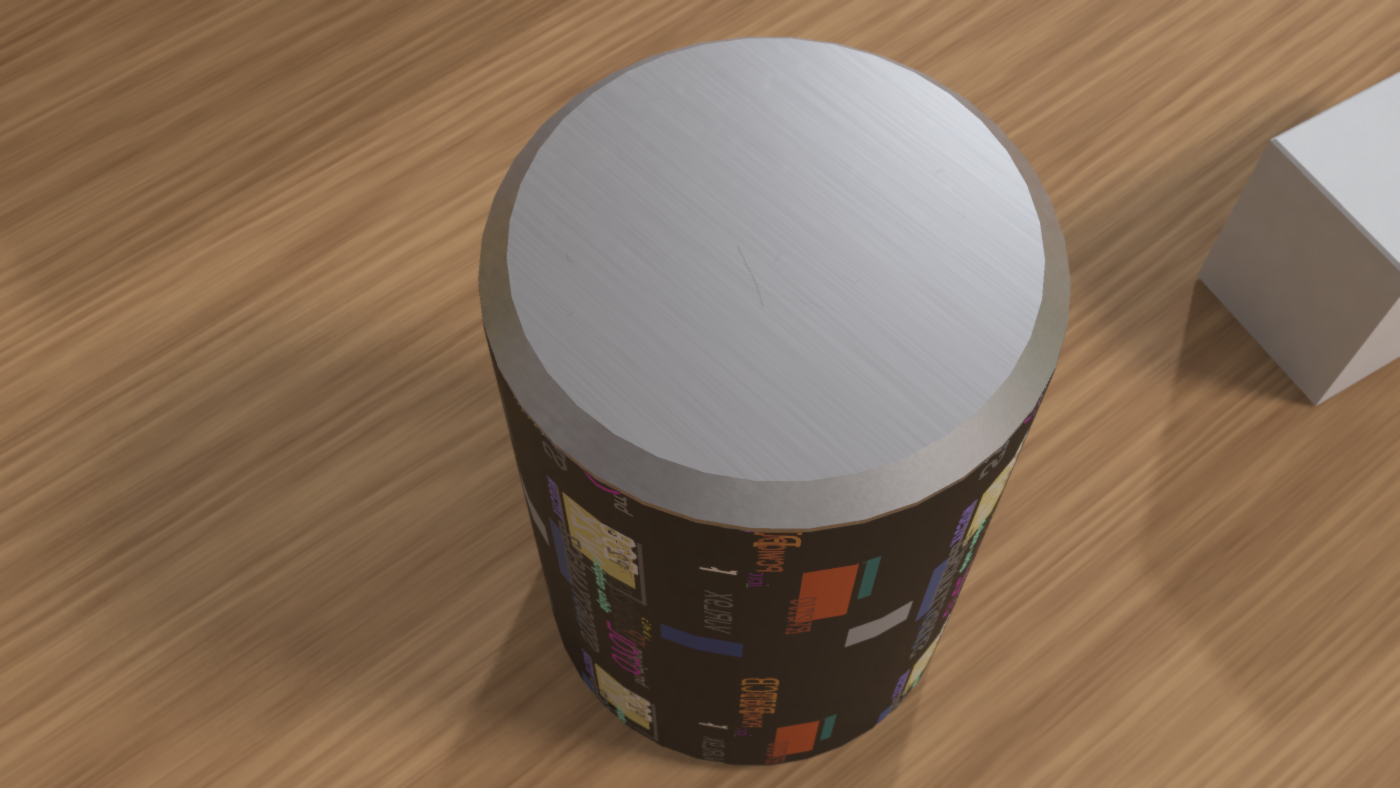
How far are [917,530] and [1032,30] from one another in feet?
0.666

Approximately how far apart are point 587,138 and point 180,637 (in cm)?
14.0

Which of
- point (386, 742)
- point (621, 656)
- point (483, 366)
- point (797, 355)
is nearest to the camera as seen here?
point (797, 355)

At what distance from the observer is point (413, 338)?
0.301 m

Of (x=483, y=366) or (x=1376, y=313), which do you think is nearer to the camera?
(x=1376, y=313)

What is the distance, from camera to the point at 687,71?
7.57 inches

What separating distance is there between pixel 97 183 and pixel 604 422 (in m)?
0.202

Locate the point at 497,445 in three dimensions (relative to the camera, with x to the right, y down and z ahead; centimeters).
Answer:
(-4.0, 1.0, 28.9)

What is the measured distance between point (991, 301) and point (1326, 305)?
131 millimetres

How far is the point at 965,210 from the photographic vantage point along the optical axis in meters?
0.181

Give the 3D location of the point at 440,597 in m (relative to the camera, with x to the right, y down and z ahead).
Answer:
(-0.049, 0.038, 0.273)

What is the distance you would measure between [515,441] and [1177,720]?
141 millimetres

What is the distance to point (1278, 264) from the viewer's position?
28.3 centimetres

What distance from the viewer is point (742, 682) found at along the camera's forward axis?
0.213 meters

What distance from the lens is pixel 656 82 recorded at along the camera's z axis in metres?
0.191

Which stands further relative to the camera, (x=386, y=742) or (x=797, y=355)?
(x=386, y=742)

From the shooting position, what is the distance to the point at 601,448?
0.167 m

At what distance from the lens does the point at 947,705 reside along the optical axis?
26.3 cm

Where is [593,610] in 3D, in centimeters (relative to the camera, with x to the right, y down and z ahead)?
(-1.6, 3.2, 21.4)

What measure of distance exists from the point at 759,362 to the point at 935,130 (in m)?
0.042

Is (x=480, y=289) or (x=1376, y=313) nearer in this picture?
(x=480, y=289)

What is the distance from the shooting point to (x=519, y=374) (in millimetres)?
173

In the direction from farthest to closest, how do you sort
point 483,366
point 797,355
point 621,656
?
point 483,366 → point 621,656 → point 797,355
